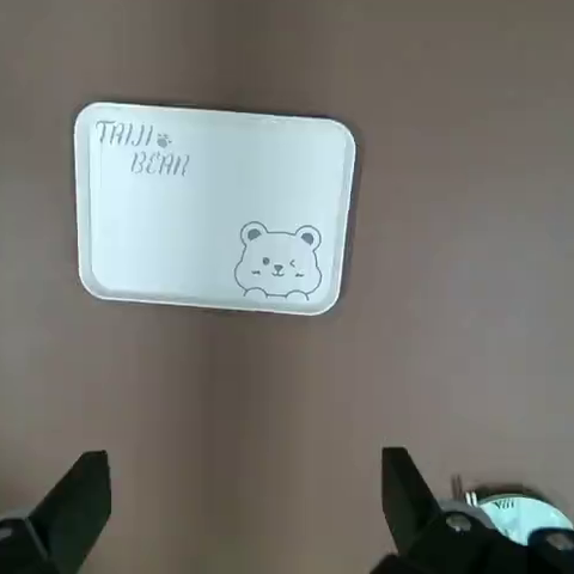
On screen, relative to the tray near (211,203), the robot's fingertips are lower.
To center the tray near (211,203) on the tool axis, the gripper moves 6.7 cm to the left and 10.8 cm up.
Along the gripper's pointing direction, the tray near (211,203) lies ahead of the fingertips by 39.1 cm.
